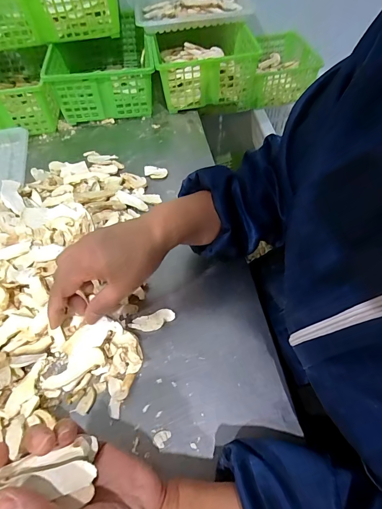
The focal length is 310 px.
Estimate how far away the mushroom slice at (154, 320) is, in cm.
39.1
